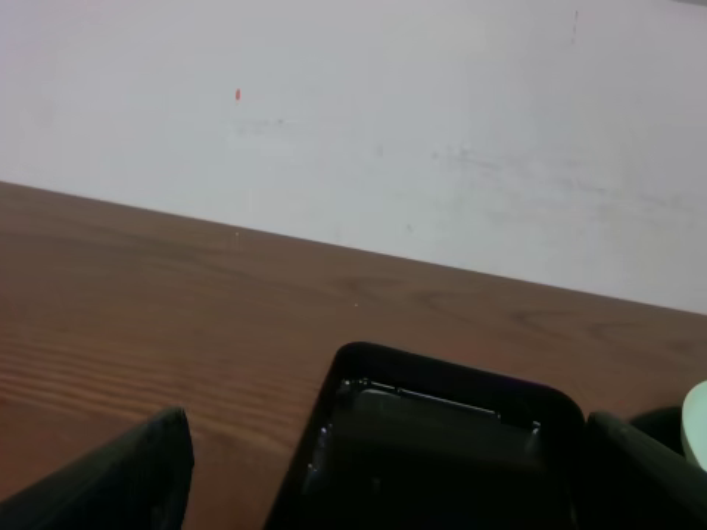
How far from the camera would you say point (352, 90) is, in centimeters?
around 50.9 cm
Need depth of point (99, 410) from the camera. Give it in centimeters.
around 33.2 cm
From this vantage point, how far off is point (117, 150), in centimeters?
around 58.0 cm
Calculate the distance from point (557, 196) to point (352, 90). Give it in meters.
around 0.259 m
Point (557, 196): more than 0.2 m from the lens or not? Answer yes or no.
yes
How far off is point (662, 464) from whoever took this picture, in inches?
around 2.7 in
